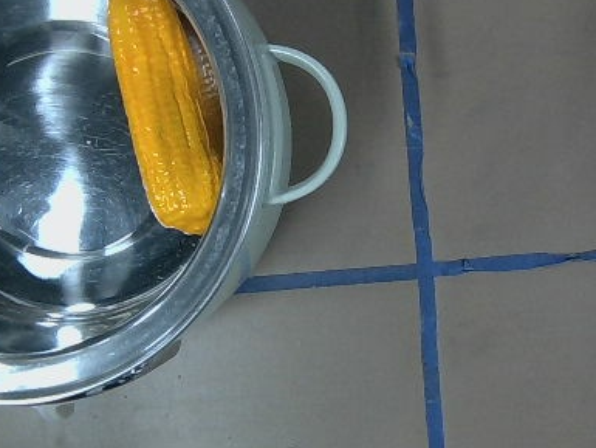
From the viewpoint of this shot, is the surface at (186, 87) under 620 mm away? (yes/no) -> yes
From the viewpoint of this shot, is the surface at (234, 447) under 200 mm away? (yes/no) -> no
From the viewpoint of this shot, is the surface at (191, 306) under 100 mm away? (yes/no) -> no
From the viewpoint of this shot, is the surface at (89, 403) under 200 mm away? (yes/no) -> no
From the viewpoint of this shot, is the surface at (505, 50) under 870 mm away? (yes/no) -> yes
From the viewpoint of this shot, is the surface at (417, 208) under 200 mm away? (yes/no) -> no
